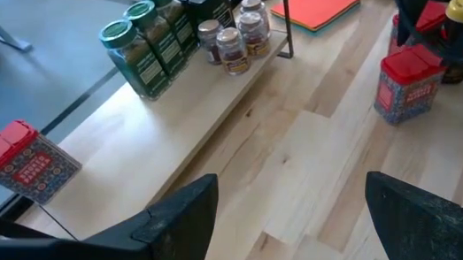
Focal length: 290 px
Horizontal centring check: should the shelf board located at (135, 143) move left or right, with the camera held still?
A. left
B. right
B. right
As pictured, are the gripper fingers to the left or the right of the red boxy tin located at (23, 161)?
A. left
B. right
B. right
